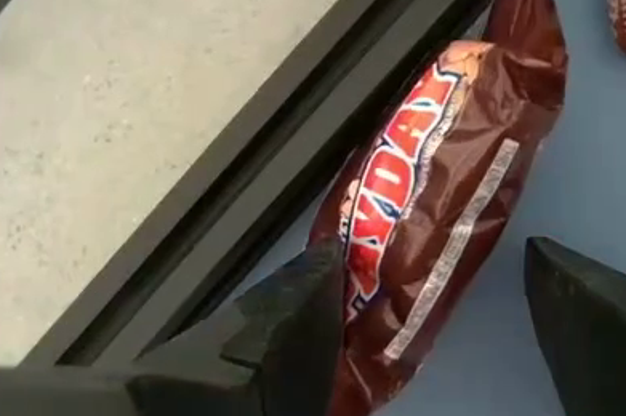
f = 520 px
- end effector tip to the dark brown candy wrapper at (442, 191) distance: 2.5 centimetres
